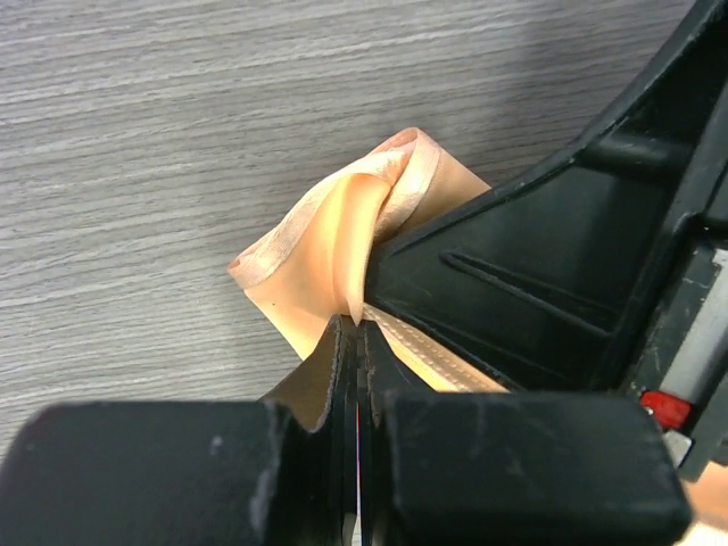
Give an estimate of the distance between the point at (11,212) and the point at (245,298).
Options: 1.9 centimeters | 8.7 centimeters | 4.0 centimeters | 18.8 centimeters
8.7 centimeters
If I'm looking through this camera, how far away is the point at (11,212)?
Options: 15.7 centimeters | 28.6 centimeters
15.7 centimeters
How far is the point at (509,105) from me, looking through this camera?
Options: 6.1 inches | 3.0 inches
6.1 inches
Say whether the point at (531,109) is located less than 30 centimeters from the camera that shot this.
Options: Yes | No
Yes
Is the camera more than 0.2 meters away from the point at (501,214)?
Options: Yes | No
No
